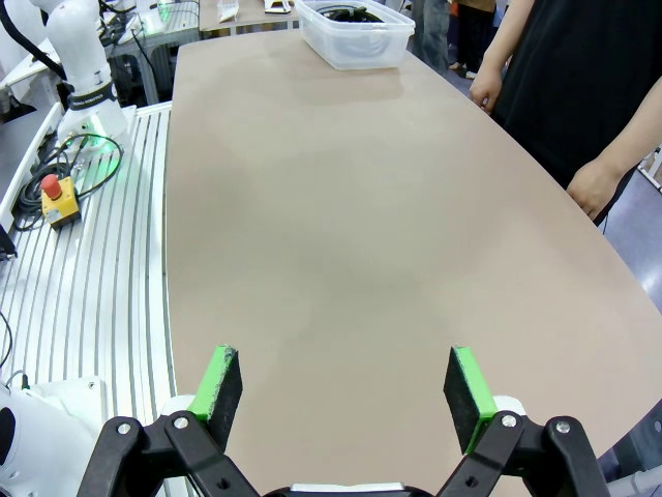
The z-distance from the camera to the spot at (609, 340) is 35.4 cm.
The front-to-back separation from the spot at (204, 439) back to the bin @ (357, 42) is 62.0 cm.
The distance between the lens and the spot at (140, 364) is 46.6 cm.
